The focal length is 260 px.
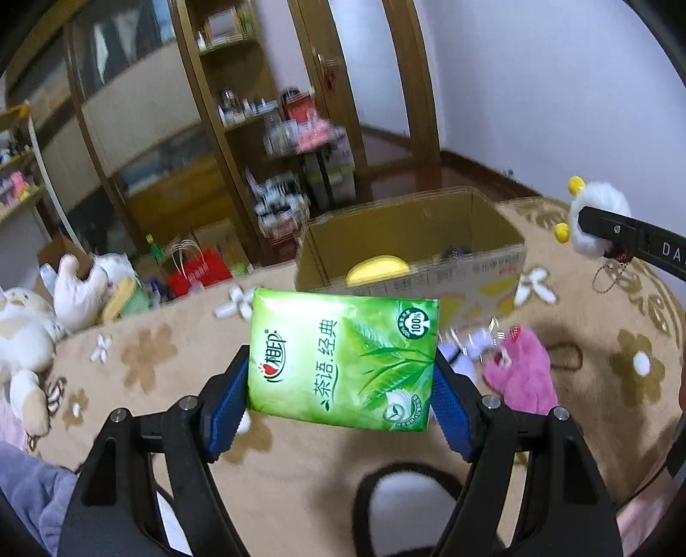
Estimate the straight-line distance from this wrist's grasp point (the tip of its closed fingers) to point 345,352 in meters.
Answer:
0.041

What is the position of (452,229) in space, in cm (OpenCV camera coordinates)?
(16.5, -7.3, 35.9)

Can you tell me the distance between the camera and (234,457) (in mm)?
227

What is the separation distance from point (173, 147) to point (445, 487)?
1570 millimetres

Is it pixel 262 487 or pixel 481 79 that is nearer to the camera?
pixel 262 487

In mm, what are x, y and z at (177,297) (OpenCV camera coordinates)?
(-602, 68, 850)

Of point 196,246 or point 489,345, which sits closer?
point 489,345

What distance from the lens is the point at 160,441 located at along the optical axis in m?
0.057

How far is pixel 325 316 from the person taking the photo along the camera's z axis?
0.308ft

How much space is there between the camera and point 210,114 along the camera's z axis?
36.63 inches

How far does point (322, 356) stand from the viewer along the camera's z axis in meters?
0.091

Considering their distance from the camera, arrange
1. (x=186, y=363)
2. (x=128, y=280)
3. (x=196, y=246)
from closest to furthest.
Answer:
(x=186, y=363) → (x=128, y=280) → (x=196, y=246)

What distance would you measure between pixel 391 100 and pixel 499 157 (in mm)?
897

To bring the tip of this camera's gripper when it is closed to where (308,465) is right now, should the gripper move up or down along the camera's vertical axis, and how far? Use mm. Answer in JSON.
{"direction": "down", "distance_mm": 149}

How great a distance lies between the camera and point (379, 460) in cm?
20.6

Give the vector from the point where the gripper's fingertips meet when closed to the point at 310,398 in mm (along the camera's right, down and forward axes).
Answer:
(-10, 8, -41)

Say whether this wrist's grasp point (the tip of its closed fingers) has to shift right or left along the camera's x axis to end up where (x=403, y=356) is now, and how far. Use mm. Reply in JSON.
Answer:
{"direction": "right", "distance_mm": 23}

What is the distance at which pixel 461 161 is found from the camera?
5.705 feet

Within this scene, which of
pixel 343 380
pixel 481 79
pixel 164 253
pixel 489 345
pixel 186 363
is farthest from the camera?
pixel 481 79

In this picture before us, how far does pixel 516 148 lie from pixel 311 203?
4.338ft

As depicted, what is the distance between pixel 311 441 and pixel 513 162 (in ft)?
5.631

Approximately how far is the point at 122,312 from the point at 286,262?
78.6 cm

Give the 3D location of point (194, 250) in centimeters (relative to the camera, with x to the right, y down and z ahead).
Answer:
(-56.8, -11.5, 92.2)

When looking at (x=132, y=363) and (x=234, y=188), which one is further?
(x=234, y=188)

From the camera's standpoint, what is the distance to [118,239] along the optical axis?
1.225m

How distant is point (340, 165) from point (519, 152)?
1084 mm

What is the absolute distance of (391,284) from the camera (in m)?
0.236
